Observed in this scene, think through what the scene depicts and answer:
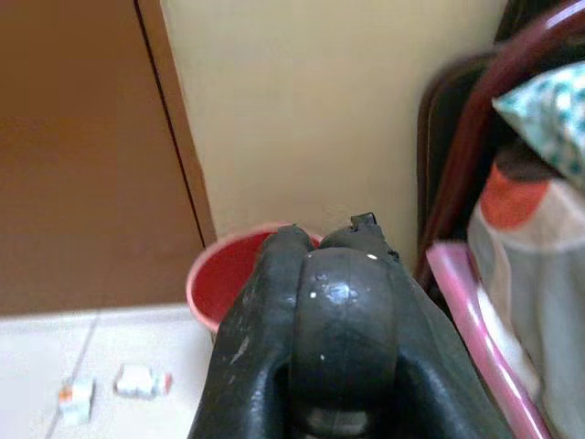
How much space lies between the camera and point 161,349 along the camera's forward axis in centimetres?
92.5

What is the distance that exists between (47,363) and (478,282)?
98.9cm

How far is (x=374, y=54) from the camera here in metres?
0.61

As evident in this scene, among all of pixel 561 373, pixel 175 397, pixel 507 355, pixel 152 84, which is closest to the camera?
pixel 561 373

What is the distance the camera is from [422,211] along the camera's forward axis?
2.407 ft

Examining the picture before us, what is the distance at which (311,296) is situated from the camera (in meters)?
0.06

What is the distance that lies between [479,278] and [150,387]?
0.74m

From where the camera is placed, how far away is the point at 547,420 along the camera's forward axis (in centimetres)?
46.4

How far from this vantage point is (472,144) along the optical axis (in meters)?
0.56

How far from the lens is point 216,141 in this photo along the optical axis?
70.7 cm

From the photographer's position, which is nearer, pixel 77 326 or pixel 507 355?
pixel 507 355

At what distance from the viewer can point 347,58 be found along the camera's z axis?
612 mm

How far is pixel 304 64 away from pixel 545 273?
465mm

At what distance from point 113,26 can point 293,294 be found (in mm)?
639

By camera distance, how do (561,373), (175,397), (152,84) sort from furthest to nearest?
(175,397), (152,84), (561,373)

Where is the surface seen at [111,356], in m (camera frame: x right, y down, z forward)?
(-0.455, 0.352, 0.915)

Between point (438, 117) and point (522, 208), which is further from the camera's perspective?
point (438, 117)

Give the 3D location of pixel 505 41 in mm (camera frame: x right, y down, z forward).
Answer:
(333, -272, 583)

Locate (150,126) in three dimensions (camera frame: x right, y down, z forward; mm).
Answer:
(-263, -161, 677)

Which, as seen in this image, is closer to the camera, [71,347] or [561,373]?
[561,373]

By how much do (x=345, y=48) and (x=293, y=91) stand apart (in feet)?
0.36

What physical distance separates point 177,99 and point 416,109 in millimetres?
428

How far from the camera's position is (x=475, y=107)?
0.54 metres
